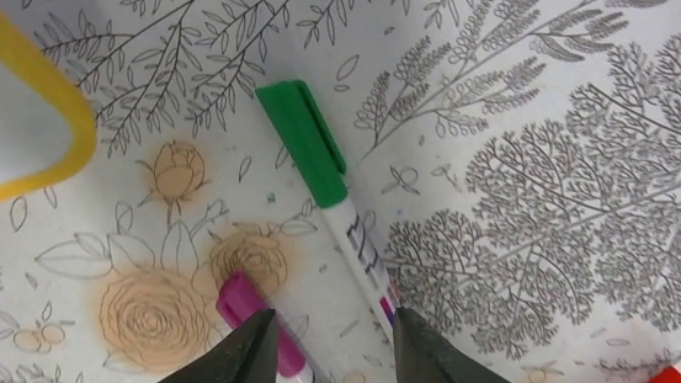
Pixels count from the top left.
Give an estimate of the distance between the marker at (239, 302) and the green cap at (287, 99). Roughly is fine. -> around 7 centimetres
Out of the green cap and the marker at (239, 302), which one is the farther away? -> the marker
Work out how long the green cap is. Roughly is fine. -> around 4 centimetres
